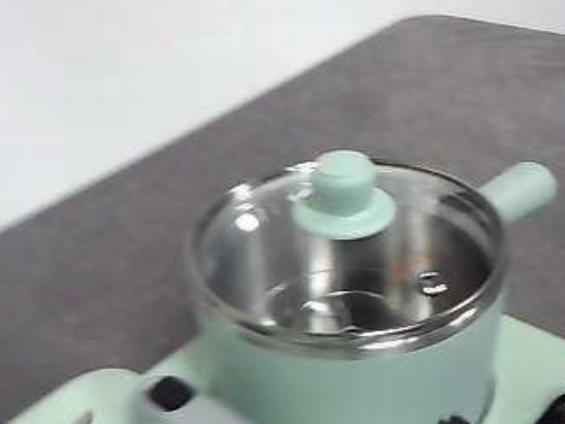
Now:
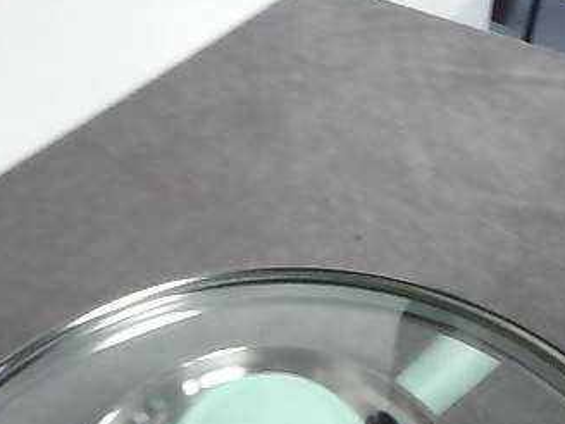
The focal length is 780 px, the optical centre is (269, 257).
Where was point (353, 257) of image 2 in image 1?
hidden
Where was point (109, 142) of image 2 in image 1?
[237, 128]
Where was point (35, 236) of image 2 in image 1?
[177, 189]
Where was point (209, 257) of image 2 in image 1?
hidden
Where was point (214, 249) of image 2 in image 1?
hidden
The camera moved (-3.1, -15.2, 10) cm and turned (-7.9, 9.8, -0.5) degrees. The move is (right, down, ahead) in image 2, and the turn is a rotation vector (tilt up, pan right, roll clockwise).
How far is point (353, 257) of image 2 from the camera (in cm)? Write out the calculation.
Match in image 1: hidden, so can't triangulate
Depth: about 59.7 cm
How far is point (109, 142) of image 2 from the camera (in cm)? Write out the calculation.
Match in image 1: (237, 128)
Lens distortion: small
Without the rotation = (237, 128) rotated by (7.9, -9.8, 0.5) degrees = (99, 9)
Parallax in y = 9 - 142 = -133 px
Pixels from centre = 9 - 257 = -248 px
Depth = (focal length * move down - pixels from centre * move ahead) / parallax = (780 * (-15.2) - (-248) * 10) / (-133) = (-11856 - (-2480)) / (-133) = -9376 / (-133) = 70.5 cm
